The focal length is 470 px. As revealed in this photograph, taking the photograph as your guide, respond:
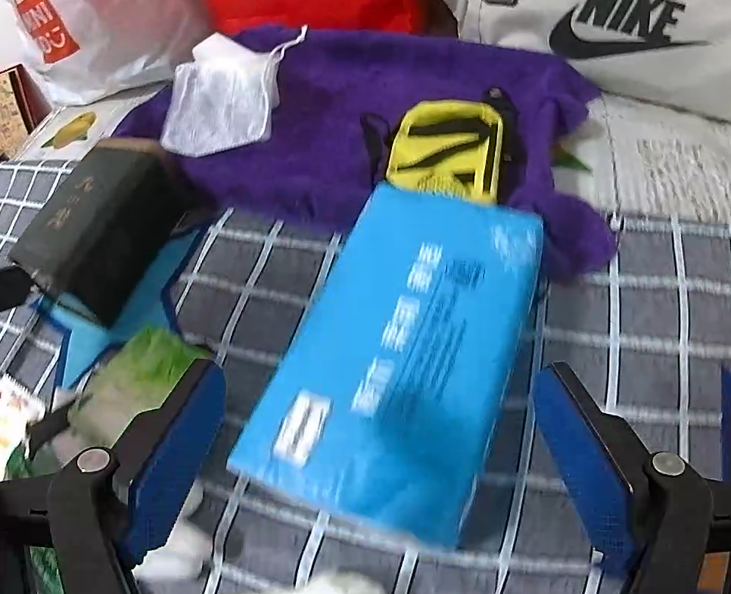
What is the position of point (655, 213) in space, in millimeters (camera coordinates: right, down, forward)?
(195, -51, 267)

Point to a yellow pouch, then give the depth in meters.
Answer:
(446, 151), 0.285 meters

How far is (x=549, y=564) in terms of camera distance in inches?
6.50

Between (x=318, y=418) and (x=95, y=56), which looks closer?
(x=318, y=418)

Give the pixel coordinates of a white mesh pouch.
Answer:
(219,98)

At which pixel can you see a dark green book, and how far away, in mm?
[98,227], 253 mm

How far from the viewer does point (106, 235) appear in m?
0.258

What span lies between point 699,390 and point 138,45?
1.869 ft

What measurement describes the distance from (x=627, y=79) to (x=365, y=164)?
238mm

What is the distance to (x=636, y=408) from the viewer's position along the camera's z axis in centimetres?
20.0

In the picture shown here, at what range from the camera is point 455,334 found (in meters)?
0.178

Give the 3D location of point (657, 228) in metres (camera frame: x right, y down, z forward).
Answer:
(0.178, -0.037, 0.243)

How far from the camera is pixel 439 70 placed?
0.368m

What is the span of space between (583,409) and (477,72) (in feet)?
1.130

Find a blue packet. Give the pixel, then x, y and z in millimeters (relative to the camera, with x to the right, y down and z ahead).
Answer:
[409, 371], at (16, 28, 172)

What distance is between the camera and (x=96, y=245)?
0.826 feet

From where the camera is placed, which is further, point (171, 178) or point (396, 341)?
point (171, 178)

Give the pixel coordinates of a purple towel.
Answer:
(393, 106)

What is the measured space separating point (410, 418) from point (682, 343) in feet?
0.533

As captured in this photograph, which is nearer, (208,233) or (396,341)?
(396,341)

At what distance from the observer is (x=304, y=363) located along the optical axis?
0.184 meters

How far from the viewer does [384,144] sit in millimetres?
301
